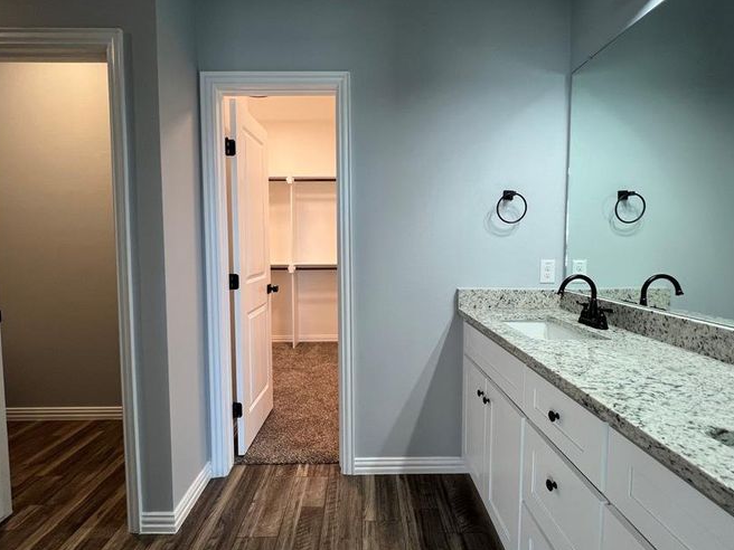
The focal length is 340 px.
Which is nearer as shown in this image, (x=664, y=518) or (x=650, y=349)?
(x=664, y=518)

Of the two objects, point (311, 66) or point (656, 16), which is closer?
point (656, 16)

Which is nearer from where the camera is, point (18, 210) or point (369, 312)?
point (369, 312)

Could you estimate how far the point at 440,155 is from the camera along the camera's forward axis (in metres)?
1.82

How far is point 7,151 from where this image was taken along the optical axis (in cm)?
226

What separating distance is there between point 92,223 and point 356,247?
192 cm

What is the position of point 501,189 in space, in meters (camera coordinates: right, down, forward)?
(0.73, -0.47, 1.84)

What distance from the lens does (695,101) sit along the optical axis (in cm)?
125

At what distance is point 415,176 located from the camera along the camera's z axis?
1.82 meters

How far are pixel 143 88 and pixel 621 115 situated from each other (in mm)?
2102

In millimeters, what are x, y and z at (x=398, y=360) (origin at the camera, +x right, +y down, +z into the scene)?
(175, 463, 1907)

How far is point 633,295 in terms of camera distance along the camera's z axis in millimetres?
1542

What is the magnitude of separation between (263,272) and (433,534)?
174 centimetres

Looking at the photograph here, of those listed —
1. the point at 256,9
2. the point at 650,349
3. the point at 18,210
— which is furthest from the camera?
the point at 18,210

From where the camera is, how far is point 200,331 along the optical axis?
1.81m

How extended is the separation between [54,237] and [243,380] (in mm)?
1708

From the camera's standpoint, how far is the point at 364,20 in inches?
68.7

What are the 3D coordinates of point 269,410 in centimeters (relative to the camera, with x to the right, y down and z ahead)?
(-71, 98, 254)

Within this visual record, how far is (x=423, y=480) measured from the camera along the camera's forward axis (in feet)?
6.25

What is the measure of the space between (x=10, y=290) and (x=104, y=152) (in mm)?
1159

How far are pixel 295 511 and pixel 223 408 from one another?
0.64 m

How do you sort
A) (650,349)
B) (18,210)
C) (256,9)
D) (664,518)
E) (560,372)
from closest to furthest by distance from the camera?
1. (664,518)
2. (560,372)
3. (650,349)
4. (256,9)
5. (18,210)

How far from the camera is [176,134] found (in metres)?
1.54
